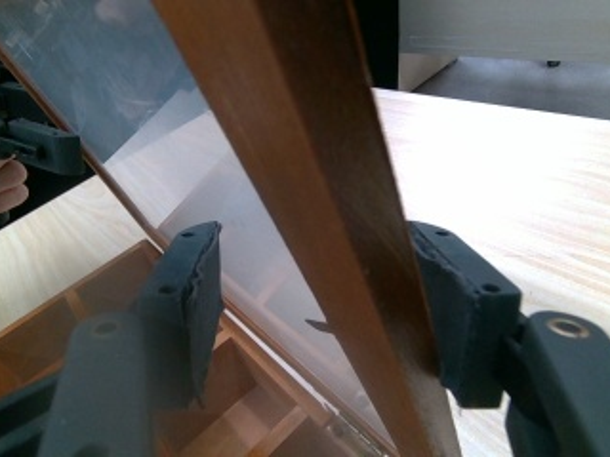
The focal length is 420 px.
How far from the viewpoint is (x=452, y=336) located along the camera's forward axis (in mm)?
81

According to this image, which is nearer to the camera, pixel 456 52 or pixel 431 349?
pixel 431 349

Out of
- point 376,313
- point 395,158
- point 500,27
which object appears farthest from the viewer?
point 500,27

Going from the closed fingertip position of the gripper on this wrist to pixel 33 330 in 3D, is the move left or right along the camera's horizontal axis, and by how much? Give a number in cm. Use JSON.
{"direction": "left", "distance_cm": 18.7}

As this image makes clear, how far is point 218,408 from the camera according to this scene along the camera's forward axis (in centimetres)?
24.3

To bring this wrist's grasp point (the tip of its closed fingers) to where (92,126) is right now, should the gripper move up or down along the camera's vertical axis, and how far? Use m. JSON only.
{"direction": "up", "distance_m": 0.058}

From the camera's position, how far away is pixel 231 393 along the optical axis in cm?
24.4

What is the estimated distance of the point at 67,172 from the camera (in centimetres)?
21.4

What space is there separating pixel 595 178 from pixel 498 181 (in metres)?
0.067

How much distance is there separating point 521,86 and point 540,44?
0.677ft

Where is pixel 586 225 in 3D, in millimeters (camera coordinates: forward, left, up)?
(301, -195, 2)

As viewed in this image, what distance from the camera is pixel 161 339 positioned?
70mm

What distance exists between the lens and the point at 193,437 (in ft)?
0.780

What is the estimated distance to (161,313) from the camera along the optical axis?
7.0 centimetres

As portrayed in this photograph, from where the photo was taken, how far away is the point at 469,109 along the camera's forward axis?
0.459 meters

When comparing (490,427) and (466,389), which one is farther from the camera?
(490,427)

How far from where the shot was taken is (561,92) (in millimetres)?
1562

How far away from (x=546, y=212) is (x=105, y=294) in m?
0.329

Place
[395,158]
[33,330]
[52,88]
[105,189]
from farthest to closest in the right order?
[105,189]
[395,158]
[33,330]
[52,88]

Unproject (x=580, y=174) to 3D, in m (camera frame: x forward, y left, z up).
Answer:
(0.343, -0.218, 0.043)

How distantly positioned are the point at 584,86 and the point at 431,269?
6.039 feet

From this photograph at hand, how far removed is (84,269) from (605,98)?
1706 millimetres

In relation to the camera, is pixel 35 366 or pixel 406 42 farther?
pixel 406 42

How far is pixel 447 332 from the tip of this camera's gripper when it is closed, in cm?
4.2

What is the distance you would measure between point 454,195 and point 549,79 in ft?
5.447

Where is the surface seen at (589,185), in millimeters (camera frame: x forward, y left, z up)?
(331, -217, 33)

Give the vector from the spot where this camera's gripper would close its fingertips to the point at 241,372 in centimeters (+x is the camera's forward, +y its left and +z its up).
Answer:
(12.8, 3.8, -7.8)
